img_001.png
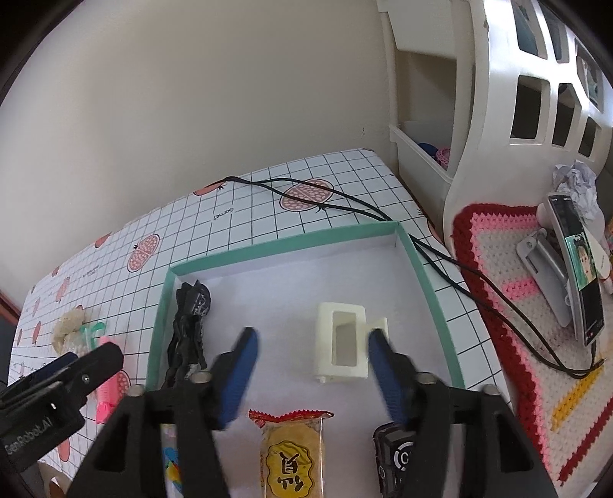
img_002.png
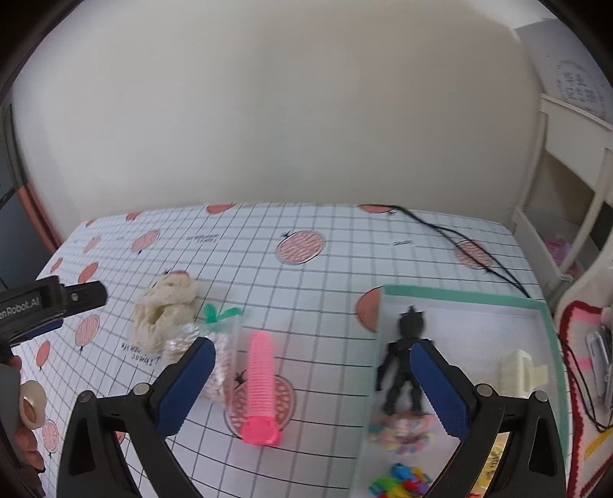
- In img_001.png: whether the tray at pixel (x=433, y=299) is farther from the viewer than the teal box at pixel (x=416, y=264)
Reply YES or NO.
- NO.
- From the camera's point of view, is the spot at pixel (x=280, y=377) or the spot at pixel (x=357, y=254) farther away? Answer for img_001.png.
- The spot at pixel (x=357, y=254).
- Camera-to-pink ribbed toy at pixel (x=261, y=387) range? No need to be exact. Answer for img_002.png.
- Approximately 173 millimetres.
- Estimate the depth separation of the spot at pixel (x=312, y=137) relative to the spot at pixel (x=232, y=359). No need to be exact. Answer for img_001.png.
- Approximately 304 millimetres.
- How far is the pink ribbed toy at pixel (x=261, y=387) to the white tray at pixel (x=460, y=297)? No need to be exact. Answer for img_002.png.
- Approximately 215 millimetres.
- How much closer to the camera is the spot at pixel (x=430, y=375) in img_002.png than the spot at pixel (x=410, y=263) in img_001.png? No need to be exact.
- 110 millimetres.
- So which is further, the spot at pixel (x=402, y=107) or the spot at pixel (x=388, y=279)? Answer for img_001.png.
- The spot at pixel (x=402, y=107).
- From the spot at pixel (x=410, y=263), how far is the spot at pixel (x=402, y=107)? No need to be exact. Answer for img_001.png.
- Approximately 349 millimetres.
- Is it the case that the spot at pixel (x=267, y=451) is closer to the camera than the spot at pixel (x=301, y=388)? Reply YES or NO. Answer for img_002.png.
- YES.
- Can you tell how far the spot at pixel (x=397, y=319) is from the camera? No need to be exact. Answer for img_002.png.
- Approximately 228 millimetres.
